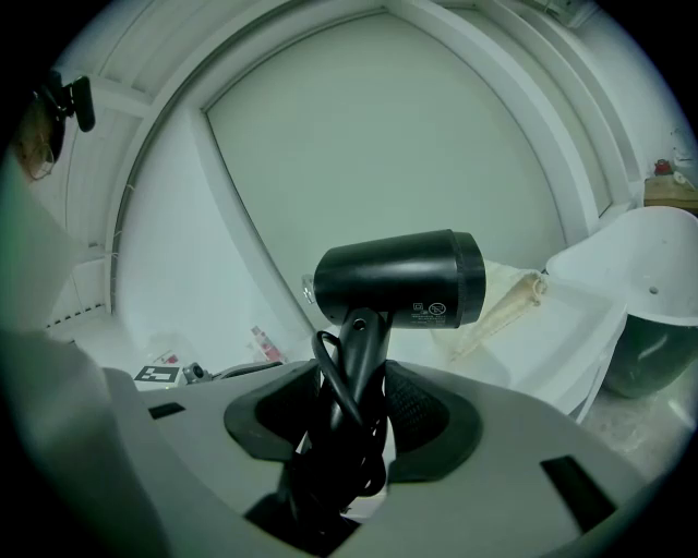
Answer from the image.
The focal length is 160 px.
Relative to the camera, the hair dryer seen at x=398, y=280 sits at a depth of 11.4 cm.
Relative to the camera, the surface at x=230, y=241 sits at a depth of 59.0 cm.
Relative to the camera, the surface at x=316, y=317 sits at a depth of 79.9 cm.
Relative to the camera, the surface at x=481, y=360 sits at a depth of 23.6 cm.
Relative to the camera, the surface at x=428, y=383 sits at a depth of 7.1 cm.
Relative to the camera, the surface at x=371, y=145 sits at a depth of 60.4 cm.
